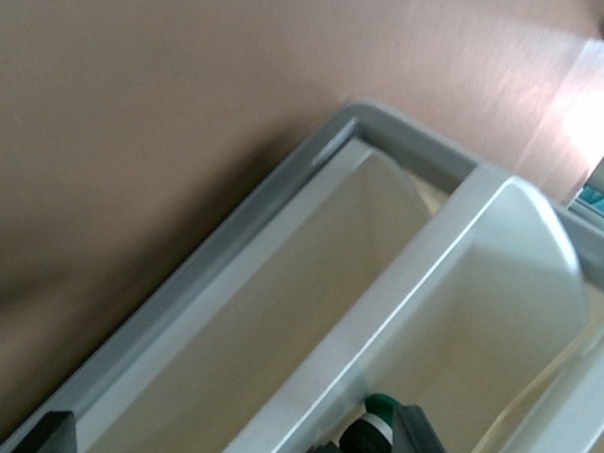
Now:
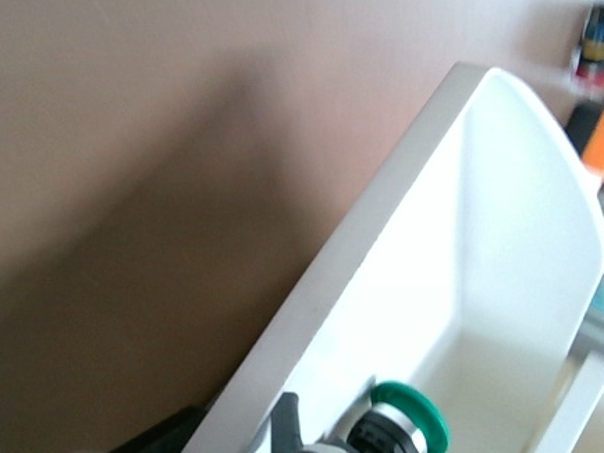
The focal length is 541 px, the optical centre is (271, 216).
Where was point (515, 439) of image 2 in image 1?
[522, 395]
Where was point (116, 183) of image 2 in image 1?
out of view
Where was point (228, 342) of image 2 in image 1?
[135, 249]
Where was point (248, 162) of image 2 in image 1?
out of view
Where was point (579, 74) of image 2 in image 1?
out of view
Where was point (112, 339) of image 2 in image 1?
out of view
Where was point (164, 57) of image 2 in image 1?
out of view
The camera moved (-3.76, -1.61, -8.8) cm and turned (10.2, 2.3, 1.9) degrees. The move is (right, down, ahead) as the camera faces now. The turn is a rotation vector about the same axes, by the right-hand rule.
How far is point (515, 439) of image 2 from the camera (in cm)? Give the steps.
Match in image 1: (522, 395)
Lens distortion: small
Corrected for the turn = (522, 395) rotated by (-10.2, -2.3, -1.9) degrees = (522, 496)
Parallax in y = 496 - 439 = 57 px
Pixels from centre = 496 - 216 = 280 px
Depth = (focal length * move down - pixels from centre * move ahead) / parallax = (541 * (-1.61) - 280 * (-8.8)) / 57 = (-871.01 - (-2464)) / 57 = 1592.99 / 57 = 27.9 cm
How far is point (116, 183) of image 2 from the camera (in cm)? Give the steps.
Match in image 1: out of view, so can't triangulate
Estimated depth ~ 18.3 cm
